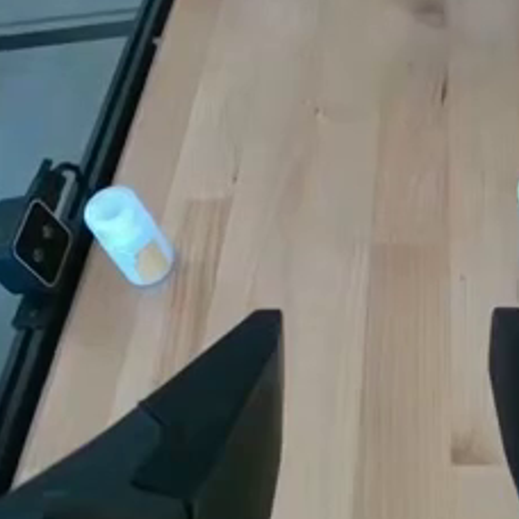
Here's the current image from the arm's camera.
> Give me the range from the camera to the small bottle at (135,242).
43 cm
> Width across the small bottle at (135,242), please.
3 cm
> What's your best estimate of how long the small bottle at (135,242) is?
7 cm
